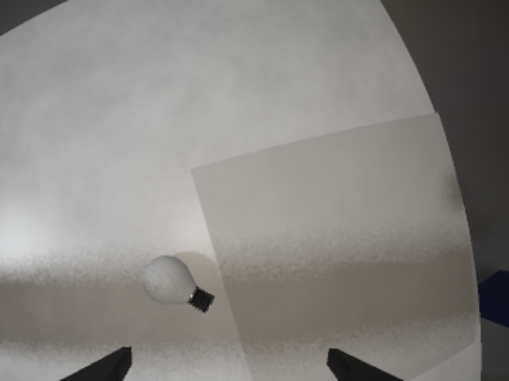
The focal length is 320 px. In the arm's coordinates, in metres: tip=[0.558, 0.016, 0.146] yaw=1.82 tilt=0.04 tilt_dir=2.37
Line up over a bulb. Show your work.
Bulb: at (174, 284)
Where the gripper would land: (221, 307)
Error right in the image ≈ -0.037 m
Error up in the image ≈ 0.028 m
Image right, in the arm's axes = (cos(yaw), sin(yaw)) = (cos(1.82), sin(1.82)) = (-0.247, 0.969)
Image up, in the arm's axes = (-sin(yaw), cos(yaw)) = (-0.969, -0.247)
Move = error right × image right + error up × image up = -0.037 × (-0.247, 0.969) + 0.028 × (-0.969, -0.247) = (-0.018, -0.043) m
Target = tip + move = (0.558, 0.016) + (-0.018, -0.043) = (0.540, -0.027) m
Length of the move = √((-0.018)² + (-0.043)²) = 0.047 m
Lined up before the move (within 0.02 m)? 0.047 ≥ 0.02, so no
